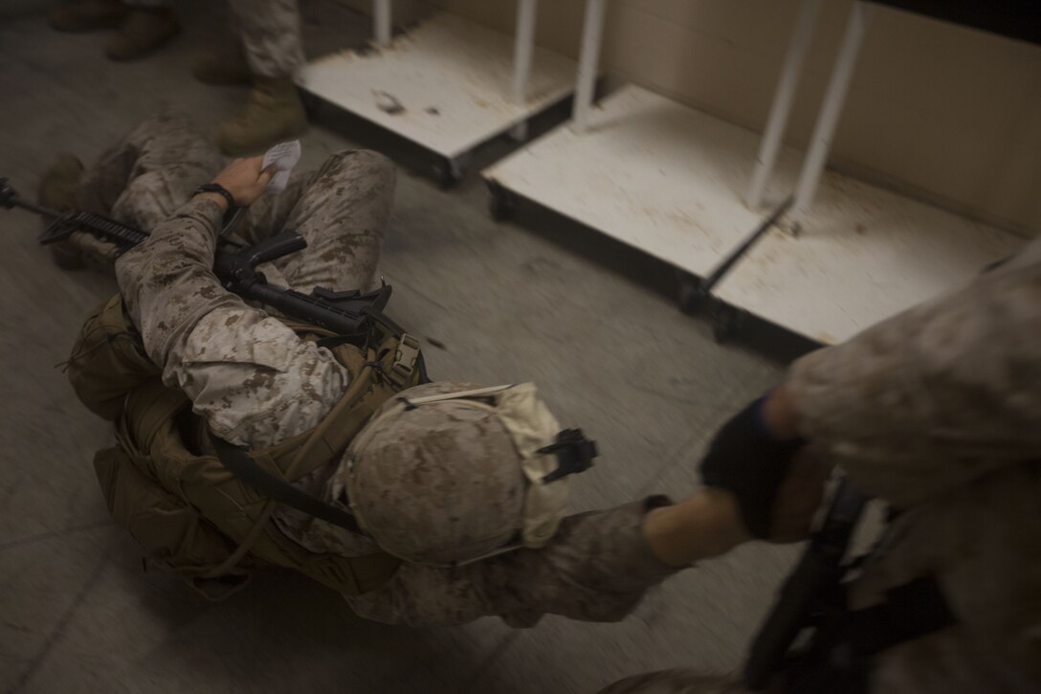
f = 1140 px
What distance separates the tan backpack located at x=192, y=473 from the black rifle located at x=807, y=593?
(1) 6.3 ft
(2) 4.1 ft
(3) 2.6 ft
(3)
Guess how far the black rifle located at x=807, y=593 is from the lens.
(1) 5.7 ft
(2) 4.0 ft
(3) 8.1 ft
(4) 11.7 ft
(2)
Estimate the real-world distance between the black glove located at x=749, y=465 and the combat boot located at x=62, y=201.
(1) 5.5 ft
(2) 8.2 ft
(1)
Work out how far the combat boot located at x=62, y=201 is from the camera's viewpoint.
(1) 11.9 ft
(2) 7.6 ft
(2)
